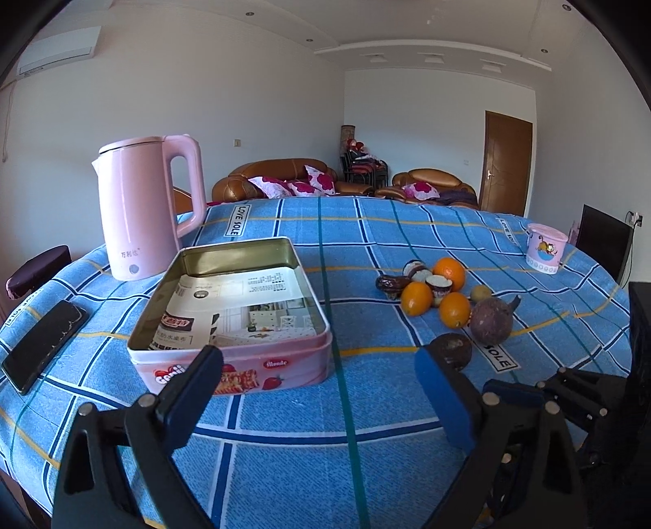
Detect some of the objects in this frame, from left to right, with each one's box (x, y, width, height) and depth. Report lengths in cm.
pink electric kettle: [92, 135, 114, 146], 29.7 cm
pink metal tin box: [127, 237, 205, 158], 26.6 cm
brown leather sofa: [212, 158, 162, 44], 224.2 cm
pink floral pillow: [249, 176, 44, 23], 224.6 cm
pink floral pillow: [287, 181, 41, 16], 255.8 cm
pink floral pillow: [305, 165, 31, 30], 301.7 cm
brown leather sofa: [374, 168, 105, 41], 325.9 cm
orange fruit: [401, 282, 32, 35], 24.2 cm
pink floral pillow: [402, 181, 38, 20], 311.5 cm
orange fruit: [432, 257, 33, 35], 27.0 cm
orange fruit: [439, 292, 32, 37], 21.9 cm
purple beetroot: [470, 296, 51, 50], 18.5 cm
brown wooden door: [479, 111, 54, 105], 273.1 cm

